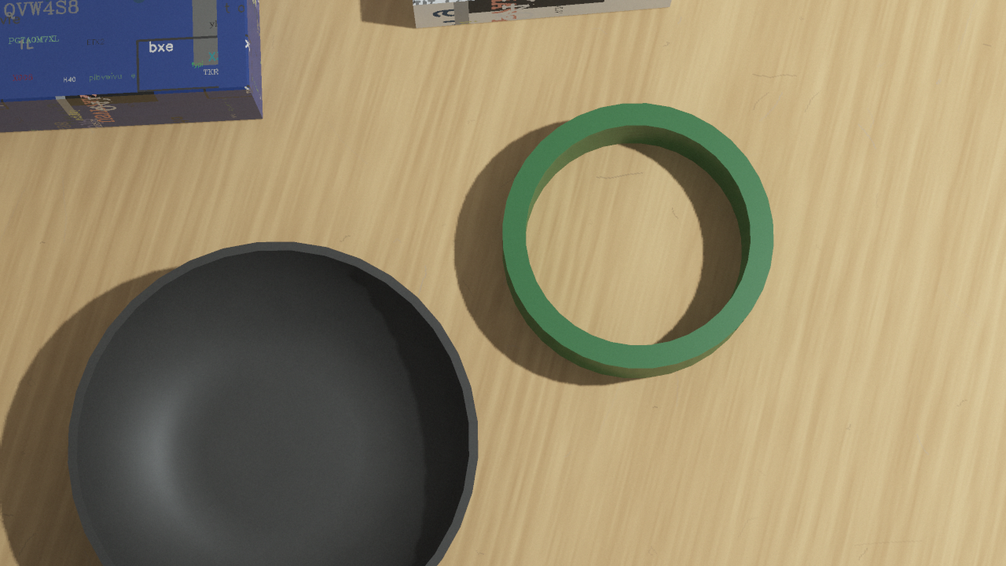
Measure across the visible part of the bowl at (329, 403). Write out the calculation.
Physical span ≈ 13.1 cm
Opposite edges: (74, 403), (474, 403)
Apparent span = 474 - 74 = 400 px
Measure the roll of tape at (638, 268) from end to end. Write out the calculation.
Physical span ≈ 9.4 cm
Opposite edges: (638, 103), (638, 377)
Apparent span = 377 - 103 = 274 px
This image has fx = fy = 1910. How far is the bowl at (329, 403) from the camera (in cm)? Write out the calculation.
Depth = focal length · physical span / apparent span = 1910 · 13.1 / 400 = 62.6 cm
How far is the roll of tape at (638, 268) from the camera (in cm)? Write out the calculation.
Depth = focal length · physical span / apparent span = 1910 · 9.4 / 274 = 65.5 cm
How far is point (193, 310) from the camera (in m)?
0.648
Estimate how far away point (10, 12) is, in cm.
64.5
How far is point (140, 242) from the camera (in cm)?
66.9
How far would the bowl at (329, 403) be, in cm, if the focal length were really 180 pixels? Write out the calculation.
Depth = focal length · physical span / apparent span = 180 · 13.1 / 400 = 5.9 cm
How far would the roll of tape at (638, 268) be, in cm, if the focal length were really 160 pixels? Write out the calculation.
Depth = focal length · physical span / apparent span = 160 · 9.4 / 274 = 5.5 cm
